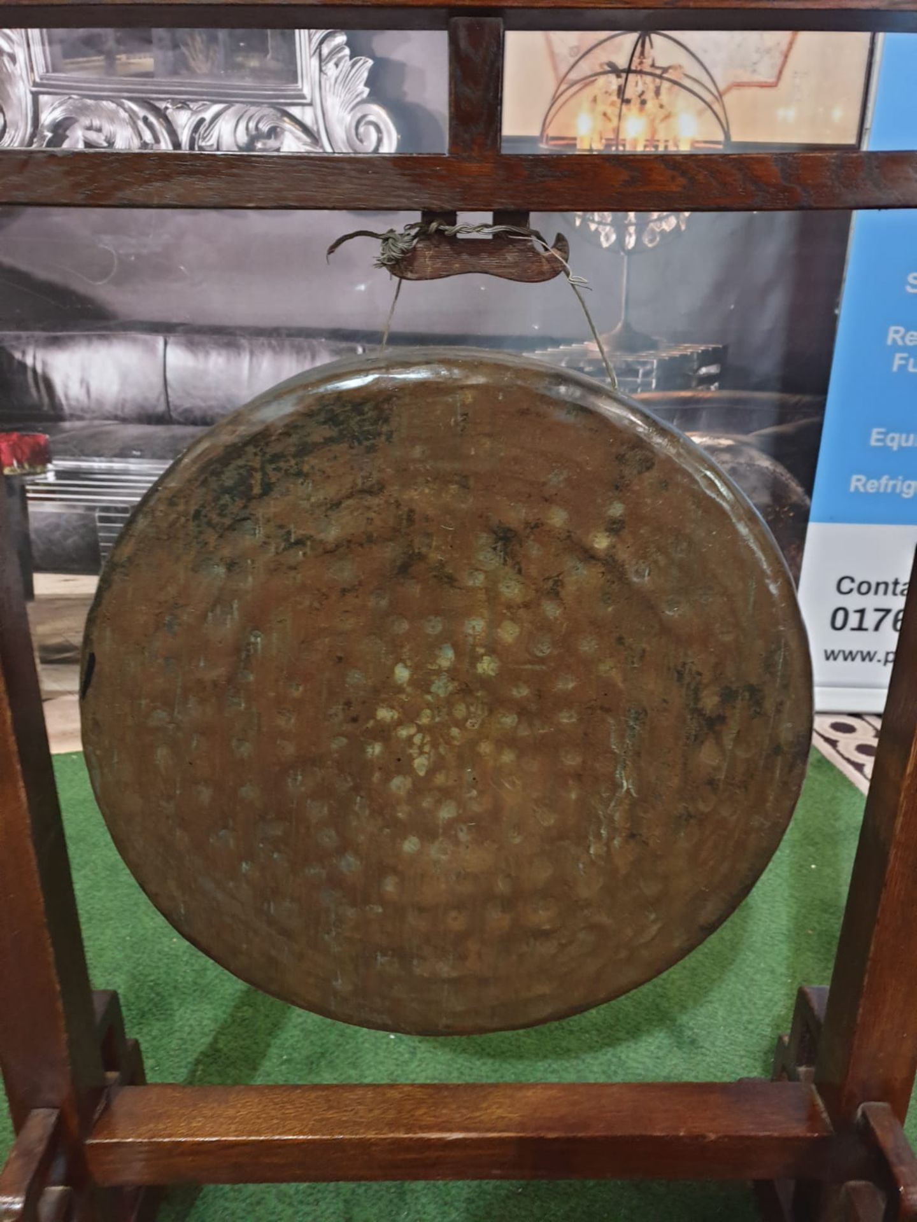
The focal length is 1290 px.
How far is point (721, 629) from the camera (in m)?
0.936
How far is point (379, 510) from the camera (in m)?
0.927
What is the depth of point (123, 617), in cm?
92.7
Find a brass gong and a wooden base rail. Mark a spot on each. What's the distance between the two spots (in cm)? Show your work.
Brass gong: at (444, 692), depth ≈ 96.4 cm
Wooden base rail: at (454, 1130), depth ≈ 103.6 cm
Offset across the image ≈ 35.5 cm
Depth offset = 103.6 - 96.4 = 7.2 cm
Straight-line distance = sqrt(offset across the image^2 + depth offset^2) = sqrt(35.5^2 + 7.2^2) = 36.2 cm
